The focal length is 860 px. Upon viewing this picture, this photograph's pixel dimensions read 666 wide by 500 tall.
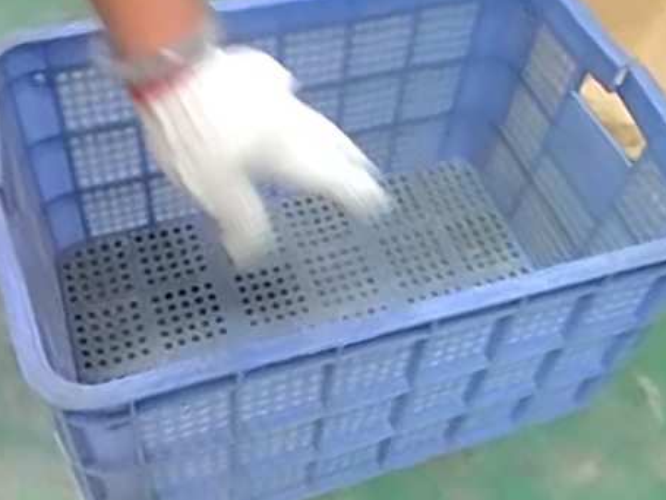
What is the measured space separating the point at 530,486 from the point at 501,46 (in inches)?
16.76

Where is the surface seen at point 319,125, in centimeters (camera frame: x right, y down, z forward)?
(-0.8, -7.2, 49.0)

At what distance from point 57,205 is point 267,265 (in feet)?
0.719

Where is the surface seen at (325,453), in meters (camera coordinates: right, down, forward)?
(-0.007, 0.168, 0.721)

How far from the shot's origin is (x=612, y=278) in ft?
2.070

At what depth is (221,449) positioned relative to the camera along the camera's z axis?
64.2cm

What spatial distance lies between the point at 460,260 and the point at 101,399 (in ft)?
1.661

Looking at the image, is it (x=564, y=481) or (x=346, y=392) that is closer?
(x=346, y=392)

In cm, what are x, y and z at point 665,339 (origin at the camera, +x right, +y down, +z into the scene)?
(33.7, 9.1, 89.3)

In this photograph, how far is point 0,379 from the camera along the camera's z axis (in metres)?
0.810

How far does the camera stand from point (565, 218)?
2.828ft

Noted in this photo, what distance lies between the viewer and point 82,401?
0.519 m

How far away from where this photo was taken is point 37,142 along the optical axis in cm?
76.0

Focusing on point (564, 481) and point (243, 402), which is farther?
point (564, 481)

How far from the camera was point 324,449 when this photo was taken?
2.341 feet

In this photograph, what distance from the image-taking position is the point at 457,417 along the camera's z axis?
0.763m

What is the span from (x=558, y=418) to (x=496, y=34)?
15.08 inches

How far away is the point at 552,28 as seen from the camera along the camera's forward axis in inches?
31.11

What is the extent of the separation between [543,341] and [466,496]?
0.188 meters

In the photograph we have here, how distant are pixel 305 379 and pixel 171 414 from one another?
0.097 meters
